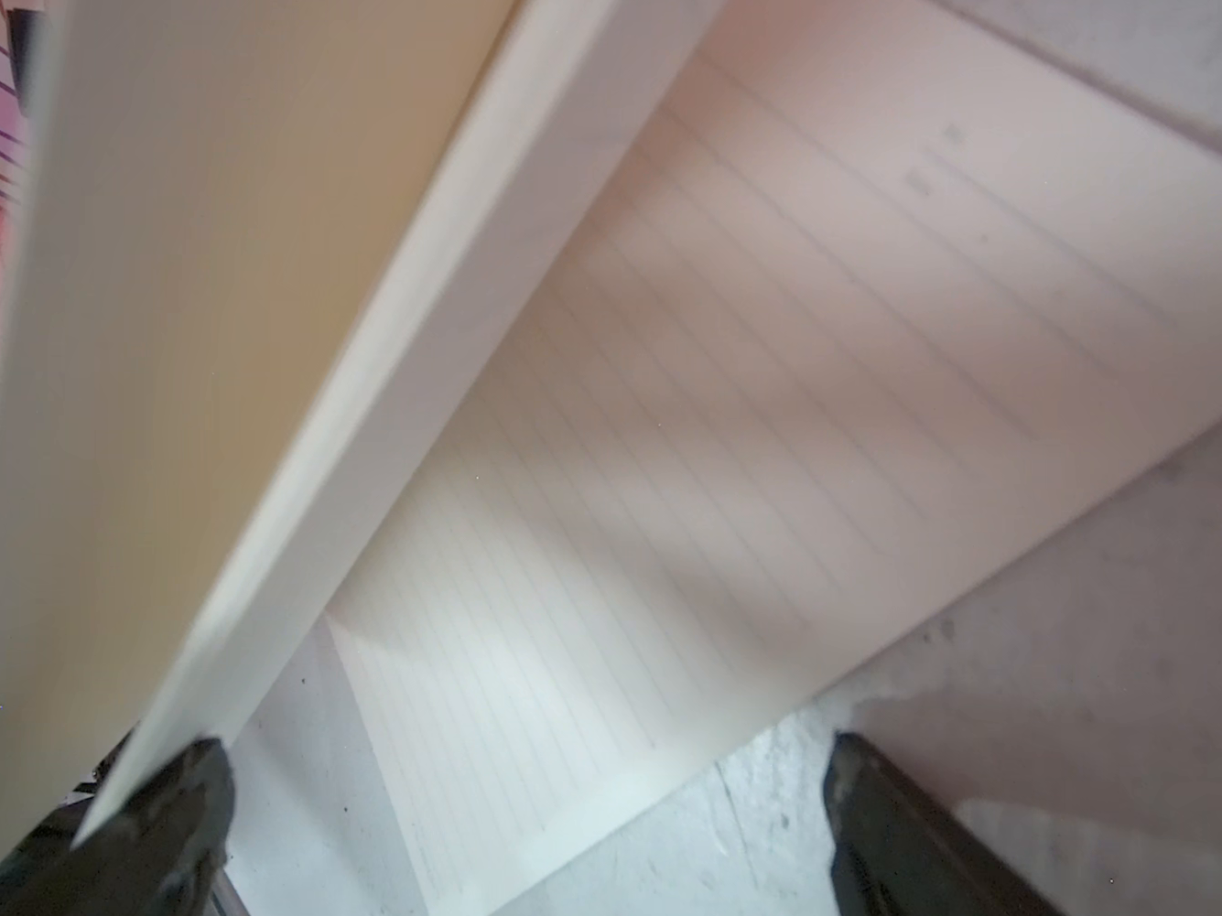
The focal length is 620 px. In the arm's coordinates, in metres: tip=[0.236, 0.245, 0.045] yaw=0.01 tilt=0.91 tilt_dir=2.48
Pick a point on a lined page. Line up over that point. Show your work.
Lined page: at (778, 406)
Going straight down, the gripper lands at: (673, 707)
Offset right in the image ≈ 0.022 m
Offset up in the image ≈ 0.054 m
Image right, in the arm's axes = (cos(yaw), sin(yaw)) = (cos(0.01), sin(0.01)) = (1.000, 0.010)
Image up, in the arm's axes = (-sin(yaw), cos(yaw)) = (-0.010, 1.000)
Move = offset right * image right + offset up * image up = 0.022 * (1.000, 0.010) + 0.054 * (-0.010, 1.000) = (0.021, 0.054) m
New position = tip + move = (0.236, 0.245) + (0.021, 0.054) = (0.257, 0.299) m
Distance to move = sqrt(0.021^2 + 0.054^2) = 0.058 m
Lined up before moving (within 0.02 m)? 0.058 >= 0.02, so no
